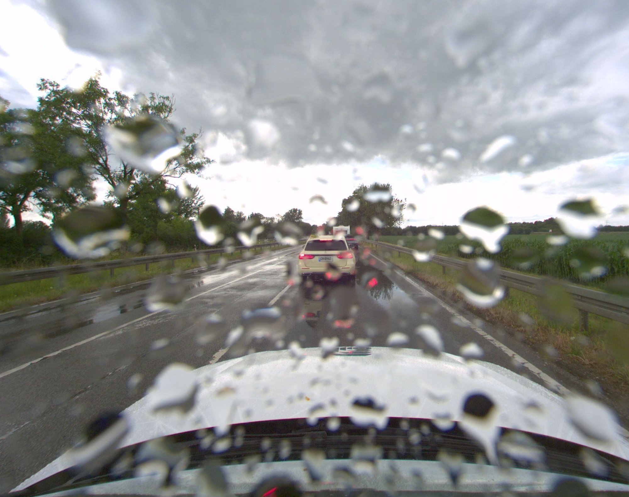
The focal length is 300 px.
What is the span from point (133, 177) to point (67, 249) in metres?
16.2

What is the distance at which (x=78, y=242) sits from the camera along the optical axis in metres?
30.1

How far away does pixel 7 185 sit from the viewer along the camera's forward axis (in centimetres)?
2249

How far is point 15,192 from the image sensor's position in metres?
22.3

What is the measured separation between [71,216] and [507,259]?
37.8 metres

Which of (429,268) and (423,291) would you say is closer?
(423,291)

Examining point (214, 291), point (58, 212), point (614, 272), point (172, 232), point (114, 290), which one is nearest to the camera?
point (214, 291)

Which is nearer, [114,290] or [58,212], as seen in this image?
[114,290]

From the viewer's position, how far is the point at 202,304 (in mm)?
6948

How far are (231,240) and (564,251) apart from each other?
161 feet

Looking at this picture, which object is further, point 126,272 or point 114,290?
point 126,272

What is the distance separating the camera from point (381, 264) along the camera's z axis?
14.4 m

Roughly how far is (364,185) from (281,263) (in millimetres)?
40082

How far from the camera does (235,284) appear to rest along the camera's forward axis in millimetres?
9769

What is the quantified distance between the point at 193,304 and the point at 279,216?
27.5 metres

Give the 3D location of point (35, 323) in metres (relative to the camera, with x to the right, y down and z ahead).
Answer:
(-7.29, 1.94, 8.91)

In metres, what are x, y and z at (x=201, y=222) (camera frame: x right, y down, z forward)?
(-17.44, -4.06, 49.56)

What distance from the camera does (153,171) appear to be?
17.7 m

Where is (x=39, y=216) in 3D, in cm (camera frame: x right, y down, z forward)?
(-2407, -289, 2929)

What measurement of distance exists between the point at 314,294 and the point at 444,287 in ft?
11.9

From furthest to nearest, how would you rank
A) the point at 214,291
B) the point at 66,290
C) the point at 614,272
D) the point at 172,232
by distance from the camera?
the point at 172,232, the point at 614,272, the point at 66,290, the point at 214,291

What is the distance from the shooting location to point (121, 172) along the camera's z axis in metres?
20.7

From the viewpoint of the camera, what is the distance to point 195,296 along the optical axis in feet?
26.5
